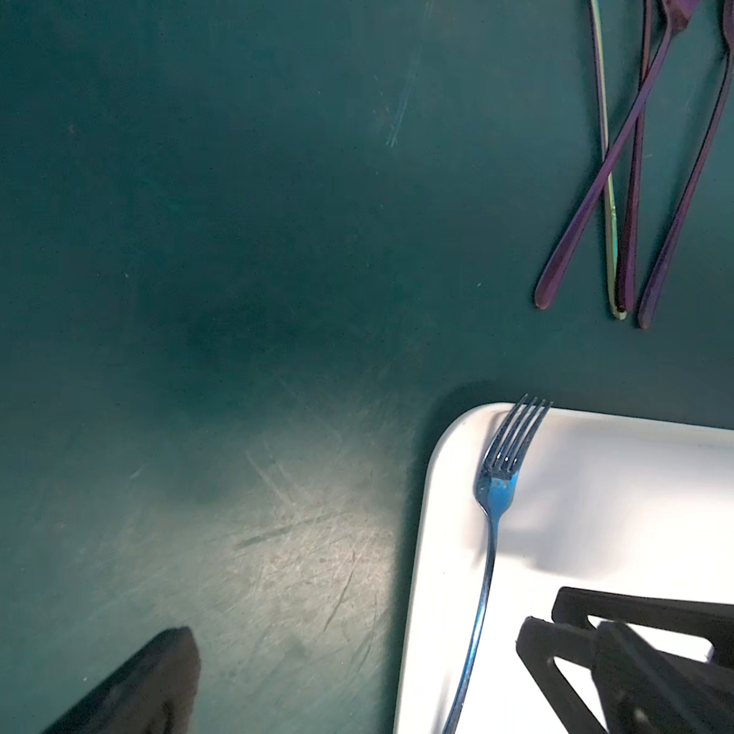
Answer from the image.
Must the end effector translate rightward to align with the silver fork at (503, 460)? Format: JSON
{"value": true}
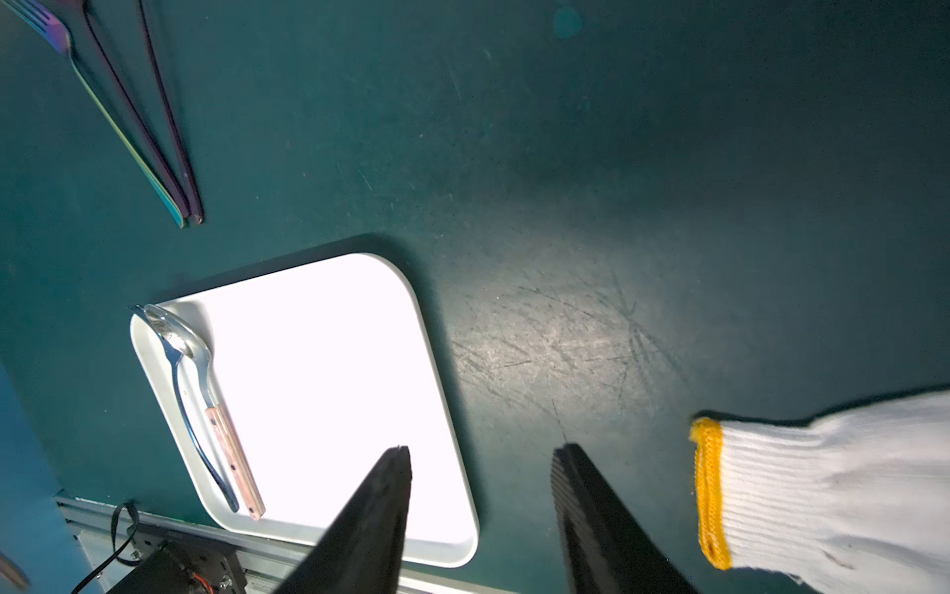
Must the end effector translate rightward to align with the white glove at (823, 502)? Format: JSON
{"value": true}
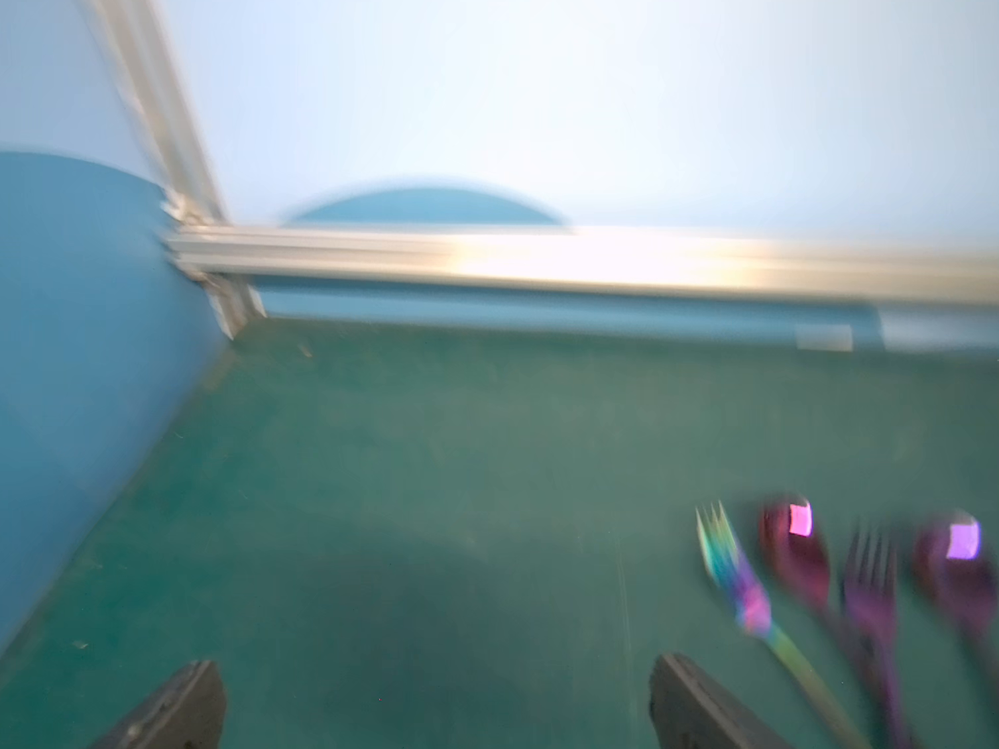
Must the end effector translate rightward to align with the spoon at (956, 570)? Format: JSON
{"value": true}
